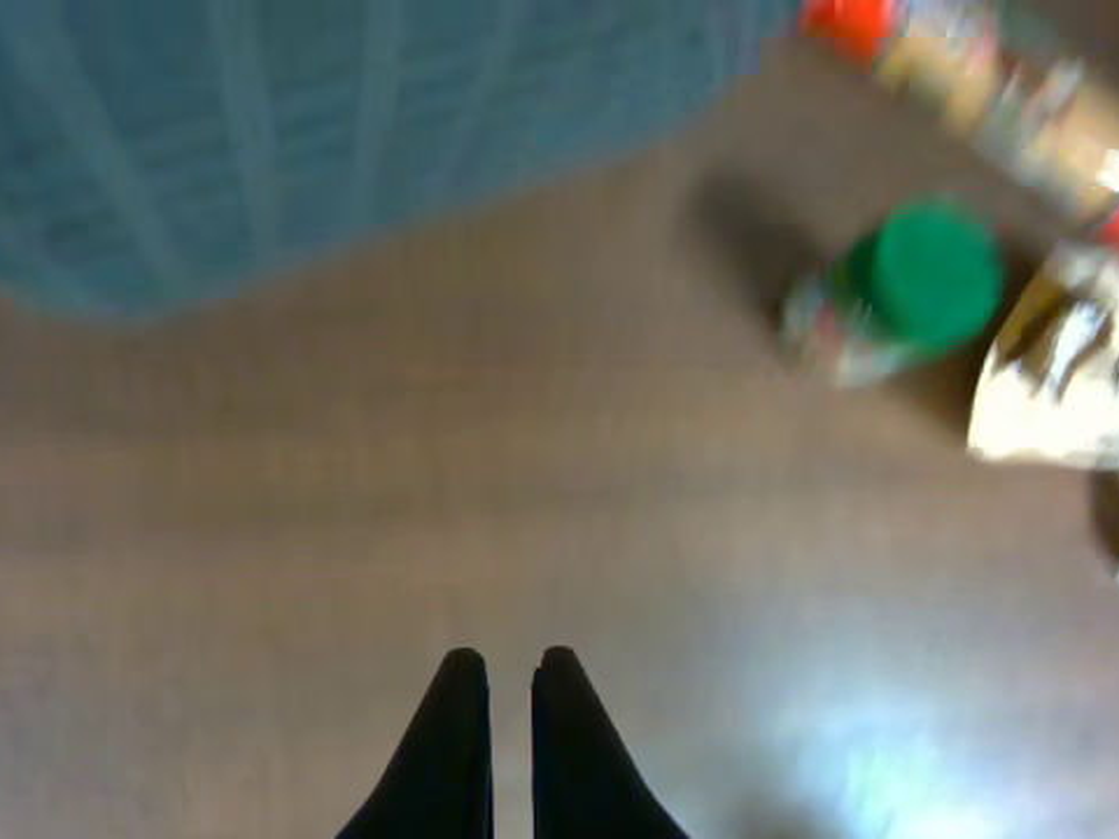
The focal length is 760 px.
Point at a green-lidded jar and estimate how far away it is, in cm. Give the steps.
Position in the image: (901, 301)
Edge pixels: (856, 242), (938, 356)
Apparent span = √((938 - 856)² + (356 - 242)²) = 140 px
Physical span ≈ 6.7 cm
Distance = focal length · physical span / apparent span = 760 · 6.7 / 140 = 36.4 cm
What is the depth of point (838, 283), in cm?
36.5
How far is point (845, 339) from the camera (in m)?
0.38
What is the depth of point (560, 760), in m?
0.07
